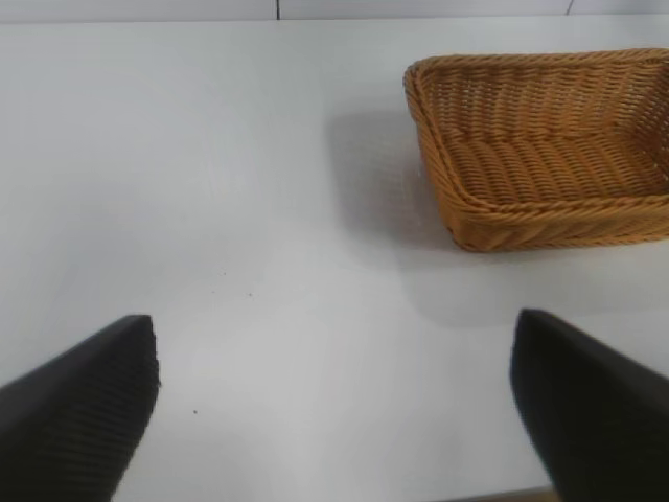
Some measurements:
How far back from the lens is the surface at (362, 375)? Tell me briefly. Seen from the camera, the surface at (362, 375) lies at a depth of 39cm.
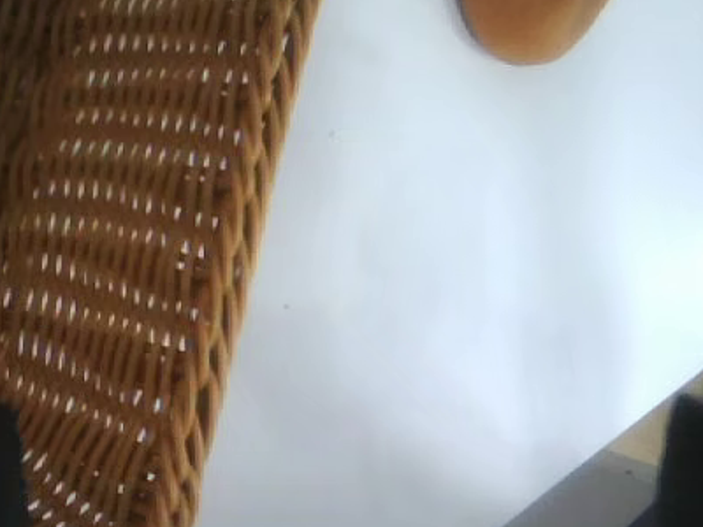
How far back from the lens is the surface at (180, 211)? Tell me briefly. Seen from the camera, the surface at (180, 211) lies at a depth of 23cm.
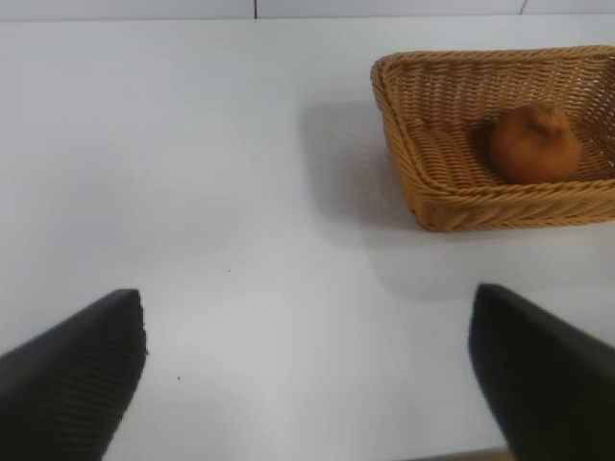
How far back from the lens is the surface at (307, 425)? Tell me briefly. Seen from the camera, the surface at (307, 425) lies at a depth of 35cm.
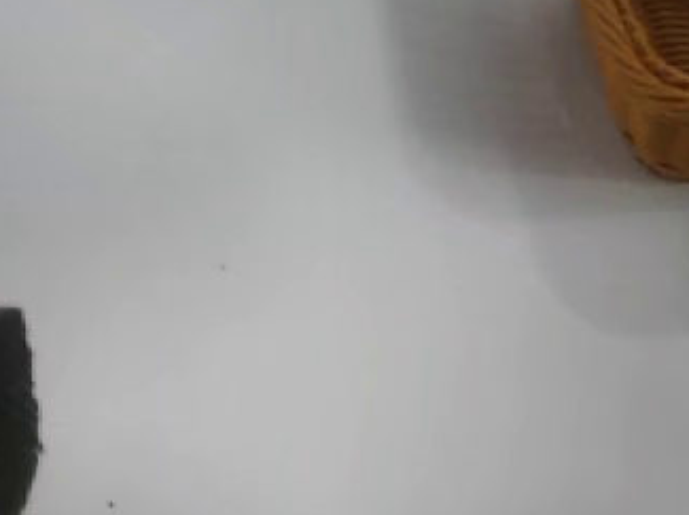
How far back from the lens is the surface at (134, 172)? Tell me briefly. Seen from the camera, the surface at (134, 172) lies at a depth of 45cm.
